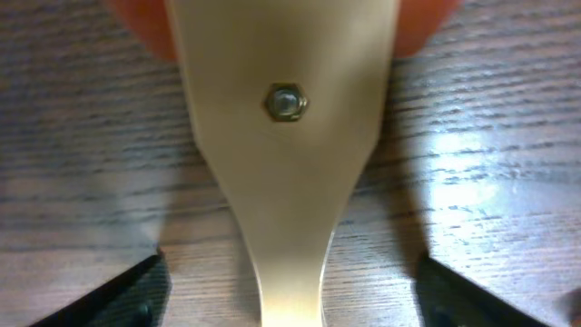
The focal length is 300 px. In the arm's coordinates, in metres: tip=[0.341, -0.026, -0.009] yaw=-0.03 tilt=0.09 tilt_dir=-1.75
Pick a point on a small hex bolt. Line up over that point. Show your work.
Small hex bolt: pixel (285, 103)
Where the gripper would land: (287, 270)
Offset right in the image ≈ -0.001 m
Offset up in the image ≈ 0.061 m
Image right, in the arm's axes = (cos(yaw), sin(yaw)) = (cos(-0.03), sin(-0.03)) = (1.000, -0.030)
Image up, in the arm's axes = (-sin(yaw), cos(yaw)) = (0.030, 1.000)
Move = offset right * image right + offset up * image up = -0.001 * (1.000, -0.030) + 0.061 * (0.030, 1.000) = (0.001, 0.061) m
New position = tip + move = (0.341, -0.026) + (0.001, 0.061) = (0.342, 0.035) m
Distance to move = sqrt(0.001^2 + 0.061^2) = 0.061 m
Lined up before the move (within 0.02 m)? 0.061 >= 0.02, so no
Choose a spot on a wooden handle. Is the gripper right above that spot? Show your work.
Wooden handle: pixel (260, 46)
Where the gripper would land: (287, 270)
Offset right in the image ≈ -0.004 m
Offset up in the image ≈ 0.070 m
Image right, in the arm's axes = (cos(yaw), sin(yaw)) = (cos(-0.03), sin(-0.03)) = (1.000, -0.030)
Image up, in the arm's axes = (-sin(yaw), cos(yaw)) = (0.030, 1.000)
Move = offset right * image right + offset up * image up = -0.004 * (1.000, -0.030) + 0.070 * (0.030, 1.000) = (-0.002, 0.070) m
New position = tip + move = (0.341, -0.026) + (-0.002, 0.070) = (0.339, 0.044) m
Distance to move = sqrt((-0.002)^2 + 0.070^2) = 0.070 m
Lined up (within 0.02 m)? 0.070 >= 0.02, so no
